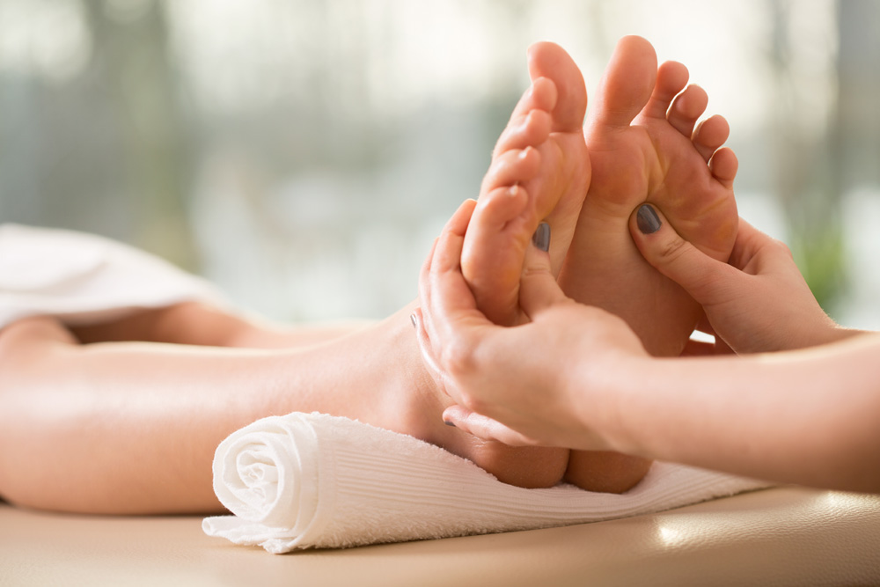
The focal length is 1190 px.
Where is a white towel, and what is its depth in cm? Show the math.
Pixel: (400, 487)
Endpoints: (216, 483), (766, 483)
Size in the image = 766 - 216 = 550 px
True size: about 29.0 cm
Depth = focal length * true size / size in the image = 1190 * 29.0 / 550 = 62.7 cm
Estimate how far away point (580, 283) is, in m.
0.671
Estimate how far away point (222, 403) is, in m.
0.706
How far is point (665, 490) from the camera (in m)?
0.704
